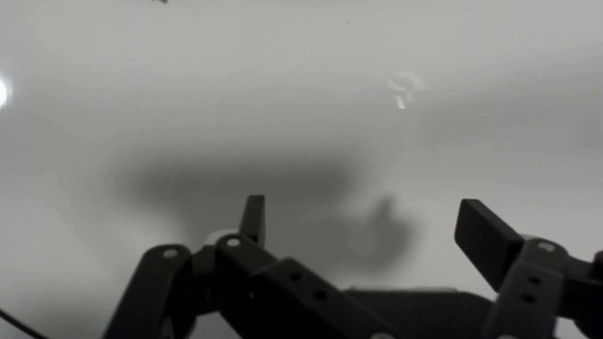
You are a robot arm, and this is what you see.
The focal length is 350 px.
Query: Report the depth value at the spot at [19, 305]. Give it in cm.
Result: Its depth is about 29.5 centimeters.
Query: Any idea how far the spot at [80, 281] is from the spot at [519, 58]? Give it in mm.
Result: roughly 346 millimeters
